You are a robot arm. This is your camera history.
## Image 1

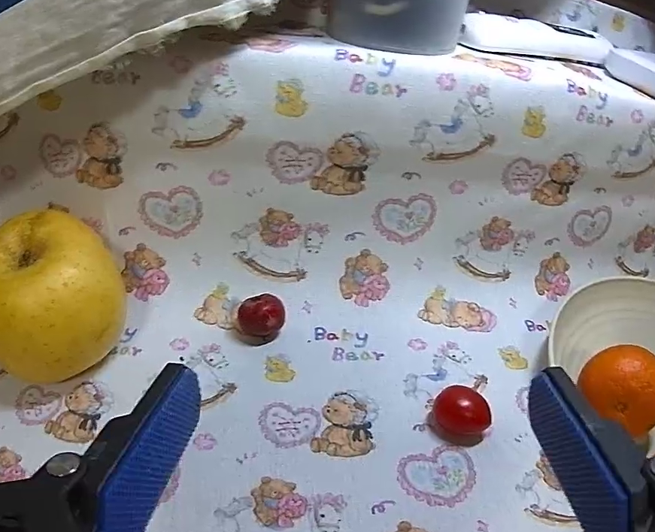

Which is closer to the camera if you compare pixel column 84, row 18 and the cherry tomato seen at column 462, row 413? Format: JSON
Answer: {"result": "pixel column 84, row 18"}
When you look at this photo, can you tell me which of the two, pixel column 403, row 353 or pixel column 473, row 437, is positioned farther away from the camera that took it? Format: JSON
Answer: {"result": "pixel column 403, row 353"}
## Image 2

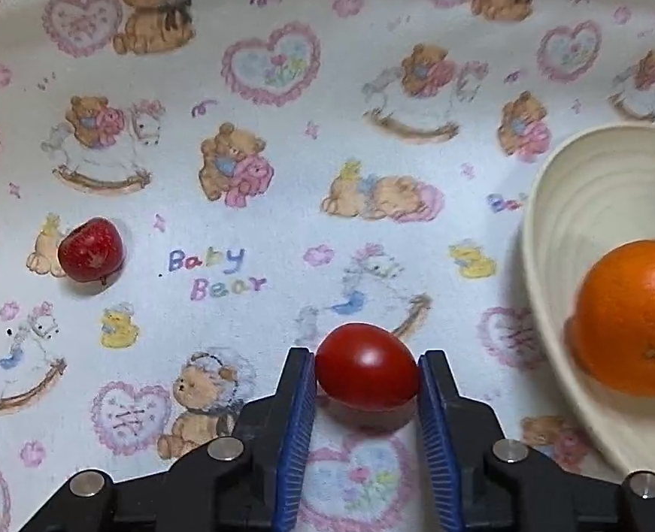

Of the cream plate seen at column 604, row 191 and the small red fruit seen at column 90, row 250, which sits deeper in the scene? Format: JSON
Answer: {"result": "cream plate"}
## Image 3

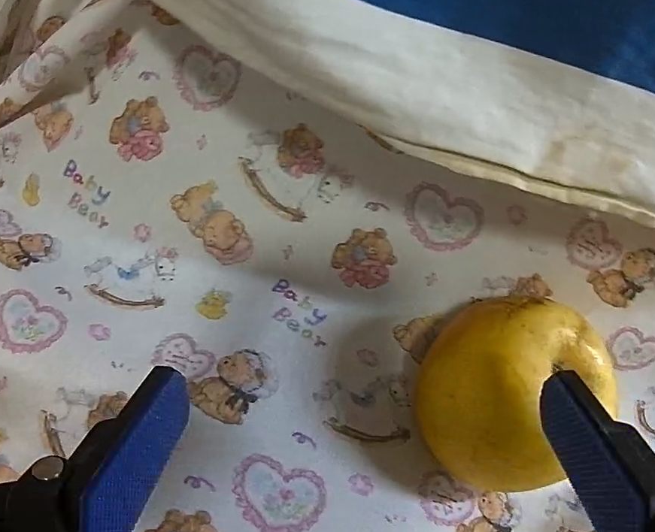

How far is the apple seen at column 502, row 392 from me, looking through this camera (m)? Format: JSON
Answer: {"result_m": 0.152}
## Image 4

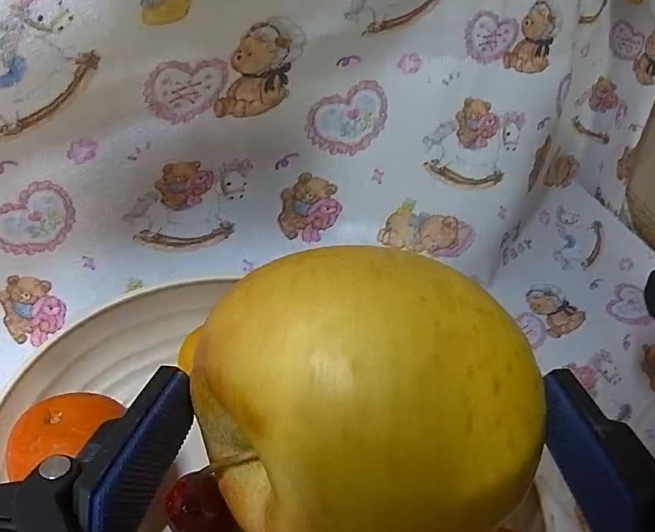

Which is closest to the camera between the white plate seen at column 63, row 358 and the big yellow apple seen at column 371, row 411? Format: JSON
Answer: {"result": "big yellow apple"}
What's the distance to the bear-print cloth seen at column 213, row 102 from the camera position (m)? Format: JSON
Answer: {"result_m": 0.150}
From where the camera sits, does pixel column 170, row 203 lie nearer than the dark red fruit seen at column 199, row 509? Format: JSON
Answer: {"result": false}
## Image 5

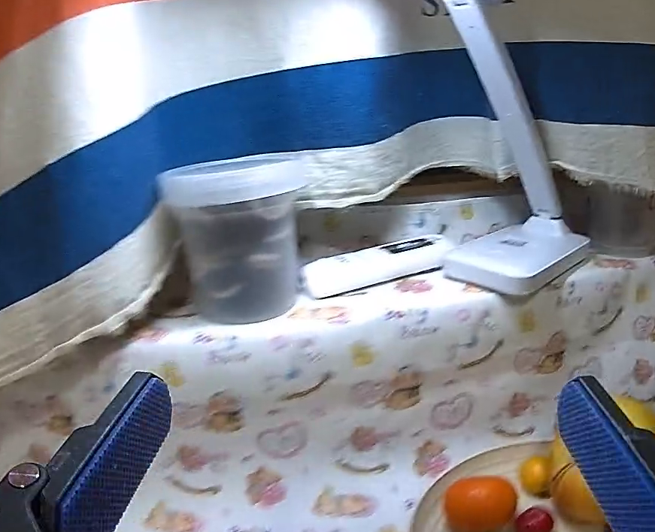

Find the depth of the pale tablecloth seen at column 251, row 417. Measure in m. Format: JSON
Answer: {"result_m": 0.317}
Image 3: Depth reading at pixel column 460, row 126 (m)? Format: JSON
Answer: {"result_m": 0.125}
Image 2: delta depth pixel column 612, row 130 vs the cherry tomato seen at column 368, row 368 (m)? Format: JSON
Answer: {"result_m": 0.059}
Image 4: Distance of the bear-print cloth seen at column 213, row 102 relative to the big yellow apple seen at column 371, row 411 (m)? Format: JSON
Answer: {"result_m": 0.118}
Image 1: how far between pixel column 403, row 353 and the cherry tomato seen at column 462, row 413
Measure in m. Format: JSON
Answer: {"result_m": 0.058}
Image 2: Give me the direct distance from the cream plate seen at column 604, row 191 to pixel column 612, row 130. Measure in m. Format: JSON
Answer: {"result_m": 0.031}
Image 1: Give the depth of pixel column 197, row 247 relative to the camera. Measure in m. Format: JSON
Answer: {"result_m": 0.259}
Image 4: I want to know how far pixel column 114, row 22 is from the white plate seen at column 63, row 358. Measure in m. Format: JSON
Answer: {"result_m": 0.116}
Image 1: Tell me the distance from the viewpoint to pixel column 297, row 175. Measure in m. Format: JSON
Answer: {"result_m": 0.240}
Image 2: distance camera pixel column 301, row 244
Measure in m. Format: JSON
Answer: {"result_m": 0.175}
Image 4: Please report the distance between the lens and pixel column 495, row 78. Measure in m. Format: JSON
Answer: {"result_m": 0.188}
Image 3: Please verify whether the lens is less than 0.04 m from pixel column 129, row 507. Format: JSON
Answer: {"result": false}
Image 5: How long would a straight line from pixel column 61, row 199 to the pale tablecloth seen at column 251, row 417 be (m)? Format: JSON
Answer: {"result_m": 0.195}
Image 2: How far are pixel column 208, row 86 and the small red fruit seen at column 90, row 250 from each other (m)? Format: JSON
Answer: {"result_m": 0.074}
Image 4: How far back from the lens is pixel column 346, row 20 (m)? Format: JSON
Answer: {"result_m": 0.147}
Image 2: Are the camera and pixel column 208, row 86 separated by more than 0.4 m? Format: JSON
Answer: {"result": false}
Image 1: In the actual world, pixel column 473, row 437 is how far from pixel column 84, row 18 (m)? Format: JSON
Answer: {"result_m": 0.256}
